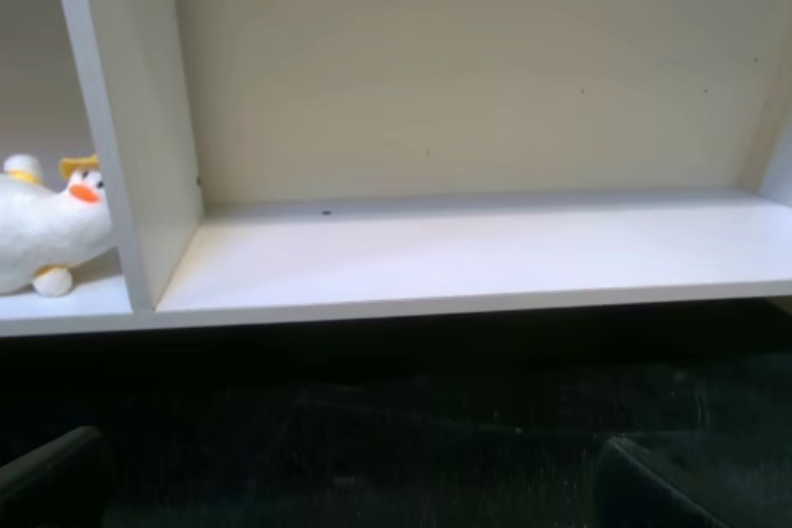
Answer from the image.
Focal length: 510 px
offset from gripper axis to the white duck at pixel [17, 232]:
left: 20.3 cm; down: 4.2 cm
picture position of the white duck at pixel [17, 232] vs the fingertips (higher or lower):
higher
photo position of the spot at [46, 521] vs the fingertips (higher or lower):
lower
